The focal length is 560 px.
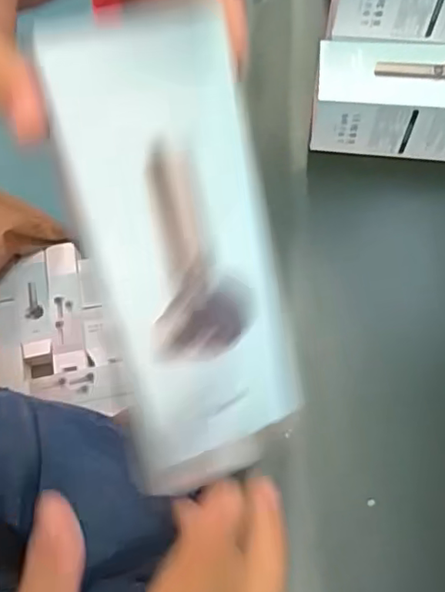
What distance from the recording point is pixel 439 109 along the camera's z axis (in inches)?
14.58

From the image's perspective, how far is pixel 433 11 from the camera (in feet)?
1.199

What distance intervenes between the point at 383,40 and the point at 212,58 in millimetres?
272

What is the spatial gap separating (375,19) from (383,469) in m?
0.332

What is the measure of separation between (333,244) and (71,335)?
72.7 cm

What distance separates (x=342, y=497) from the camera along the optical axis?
0.444 meters

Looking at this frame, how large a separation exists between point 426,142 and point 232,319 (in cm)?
27.6

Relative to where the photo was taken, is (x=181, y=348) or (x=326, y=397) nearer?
(x=181, y=348)

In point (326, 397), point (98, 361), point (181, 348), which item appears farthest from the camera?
point (98, 361)

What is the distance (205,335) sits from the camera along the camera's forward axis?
8.07 inches

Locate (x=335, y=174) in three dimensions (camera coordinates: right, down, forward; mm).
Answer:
(91, -99, 436)

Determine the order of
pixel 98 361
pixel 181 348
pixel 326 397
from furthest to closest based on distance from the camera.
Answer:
1. pixel 98 361
2. pixel 326 397
3. pixel 181 348

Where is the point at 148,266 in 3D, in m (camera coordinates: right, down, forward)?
(-0.025, -0.011, 0.194)

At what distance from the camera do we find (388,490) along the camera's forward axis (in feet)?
1.429

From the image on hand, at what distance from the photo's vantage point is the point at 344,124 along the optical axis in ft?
1.295

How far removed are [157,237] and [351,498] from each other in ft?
1.073

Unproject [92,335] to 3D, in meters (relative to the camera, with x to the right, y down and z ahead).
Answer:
(-0.240, 0.066, 1.060)

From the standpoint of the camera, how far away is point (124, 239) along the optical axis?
0.190 m

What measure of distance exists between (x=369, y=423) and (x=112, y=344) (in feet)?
0.984

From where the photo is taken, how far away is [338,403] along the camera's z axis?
461mm

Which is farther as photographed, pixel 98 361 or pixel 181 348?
pixel 98 361

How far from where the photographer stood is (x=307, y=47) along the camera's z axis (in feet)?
1.593
